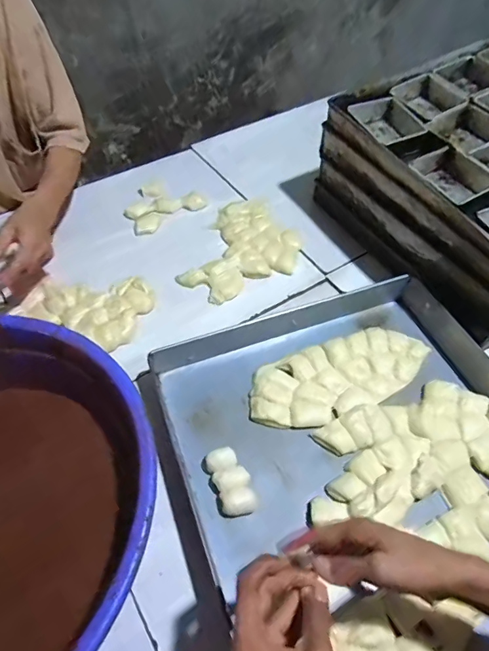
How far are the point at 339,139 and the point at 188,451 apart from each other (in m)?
0.585

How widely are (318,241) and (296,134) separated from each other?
0.240 meters

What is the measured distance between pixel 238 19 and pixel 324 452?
4.151 feet

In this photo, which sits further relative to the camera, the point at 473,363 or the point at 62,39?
the point at 62,39

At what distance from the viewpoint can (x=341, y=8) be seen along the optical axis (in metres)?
1.404

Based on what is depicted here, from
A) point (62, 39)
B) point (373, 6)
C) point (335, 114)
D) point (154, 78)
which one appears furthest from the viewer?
point (373, 6)

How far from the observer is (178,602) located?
472mm

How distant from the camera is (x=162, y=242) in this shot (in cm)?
85.2

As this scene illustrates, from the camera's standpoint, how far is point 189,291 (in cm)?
73.6

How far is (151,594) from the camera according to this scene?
47.3cm

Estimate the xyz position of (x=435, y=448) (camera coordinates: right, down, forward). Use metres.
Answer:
(0.253, 0.163, 0.565)

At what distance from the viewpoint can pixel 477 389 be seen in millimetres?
620

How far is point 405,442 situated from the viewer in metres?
0.570

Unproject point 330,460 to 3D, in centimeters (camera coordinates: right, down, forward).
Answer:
(11.3, 17.8, 56.0)

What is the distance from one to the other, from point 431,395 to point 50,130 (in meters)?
0.803

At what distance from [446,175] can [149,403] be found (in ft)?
1.951

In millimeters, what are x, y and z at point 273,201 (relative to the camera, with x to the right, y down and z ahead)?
(60, -263, 905)

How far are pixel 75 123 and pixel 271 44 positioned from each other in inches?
31.98

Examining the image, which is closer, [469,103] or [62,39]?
[469,103]

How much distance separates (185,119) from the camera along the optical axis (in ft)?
4.427

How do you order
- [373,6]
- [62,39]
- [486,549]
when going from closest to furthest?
[486,549], [62,39], [373,6]

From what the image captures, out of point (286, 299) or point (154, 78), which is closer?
point (286, 299)

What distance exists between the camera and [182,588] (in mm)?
481
